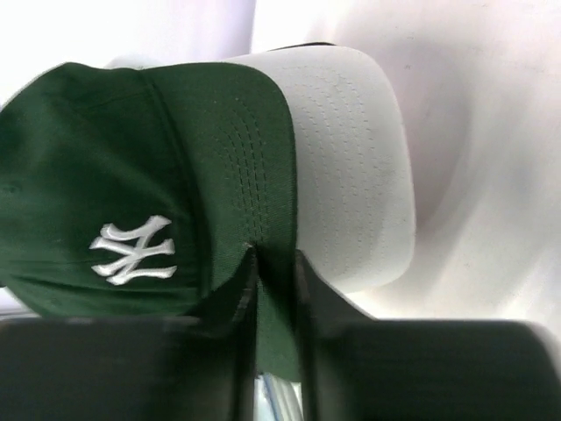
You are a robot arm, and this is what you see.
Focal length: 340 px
**Question:** What's the z-distance of the white logo at [131, 249] from the camera, in cm? Round it.
**Answer:** about 17 cm

**Question:** Where along the depth axis is the spot at [241, 303], counting from the camera, in cm? Round it.
**Answer:** about 9 cm

**Question:** Find the distance between the spot at [486, 300] and the camera. (Unit: cm) Round it.
**Answer:** about 17 cm

**Question:** I'd like the distance from the camera to the spot at [436, 50]. (Unit: cm) Round it.
**Answer:** about 20 cm

**Question:** Report the depth value at the spot at [128, 273]. (Unit: cm) Round it.
**Answer:** about 17 cm

**Question:** Quick one: depth of the spot at [551, 239], in cm? Round it.
**Answer:** about 14 cm

